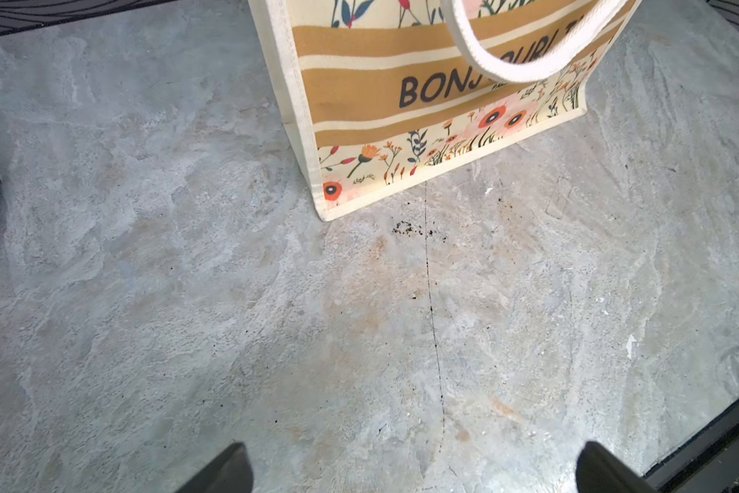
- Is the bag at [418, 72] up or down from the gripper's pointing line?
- Move up.
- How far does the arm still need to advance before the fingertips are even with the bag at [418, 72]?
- Around 23.0 centimetres to go.
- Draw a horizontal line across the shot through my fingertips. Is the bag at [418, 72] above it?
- Yes.
